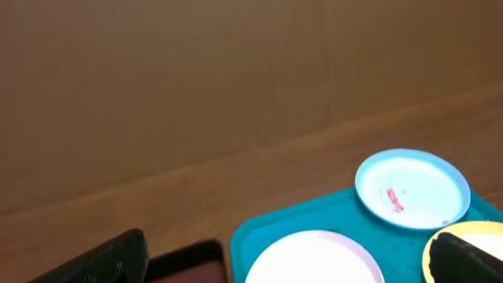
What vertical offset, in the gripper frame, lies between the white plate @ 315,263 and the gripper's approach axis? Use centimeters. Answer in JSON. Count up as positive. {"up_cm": -28.1}
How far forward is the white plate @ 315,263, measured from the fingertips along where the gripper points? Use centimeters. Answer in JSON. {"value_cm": 23.9}
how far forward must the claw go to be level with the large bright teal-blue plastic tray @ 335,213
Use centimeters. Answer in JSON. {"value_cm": 33.9}
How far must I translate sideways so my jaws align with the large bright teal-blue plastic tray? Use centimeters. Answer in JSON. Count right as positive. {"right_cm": 8.2}
